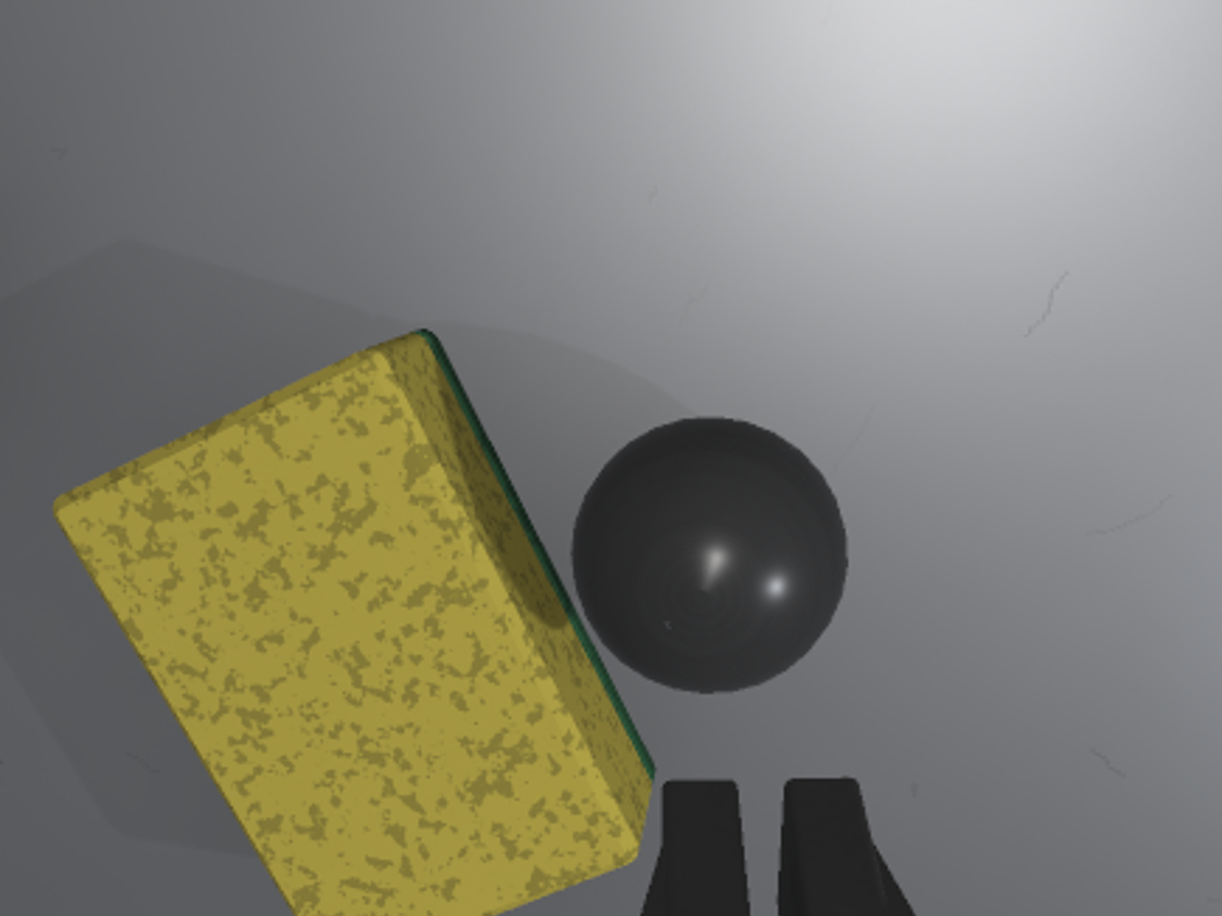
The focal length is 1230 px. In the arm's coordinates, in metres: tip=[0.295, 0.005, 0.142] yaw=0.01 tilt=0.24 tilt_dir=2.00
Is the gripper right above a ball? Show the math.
Ball: at (709, 554)
Going straight down, the gripper lands at: (764, 604)
Gap right in the picture: about -0.008 m
Gap up in the picture: about 0.008 m
Picture right, in the arm's axes = (cos(yaw), sin(yaw)) = (cos(0.01), sin(0.01)) = (1.000, 0.010)
Picture up, in the arm's axes = (-sin(yaw), cos(yaw)) = (-0.010, 1.000)
Move = gap right * picture right + gap up * picture up = -0.008 * (1.000, 0.010) + 0.008 * (-0.010, 1.000) = (-0.008, 0.008) m
Goal = tip + move = (0.295, 0.005) + (-0.008, 0.008) = (0.287, 0.013) m
Length of the move = sqrt((-0.008)^2 + 0.008^2) = 0.011 m
Lined up (within 0.02 m)? 0.011 < 0.02, so yes
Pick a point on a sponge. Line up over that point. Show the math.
Sponge: at (369, 653)
Going straight down, the gripper lands at: (764, 604)
Gap right in the picture: about -0.065 m
Gap up in the picture: about -0.013 m
Picture right, in the arm's axes = (cos(yaw), sin(yaw)) = (cos(0.01), sin(0.01)) = (1.000, 0.010)
Picture up, in the arm's axes = (-sin(yaw), cos(yaw)) = (-0.010, 1.000)
Move = gap right * picture right + gap up * picture up = -0.065 * (1.000, 0.010) + (-0.013) * (-0.010, 1.000) = (-0.065, -0.014) m
Goal = tip + move = (0.295, 0.005) + (-0.065, -0.014) = (0.230, -0.009) m
Length of the move = sqrt((-0.065)^2 + (-0.014)^2) = 0.066 m
Lined up before moving (within 0.02 m)? 0.066 >= 0.02, so no
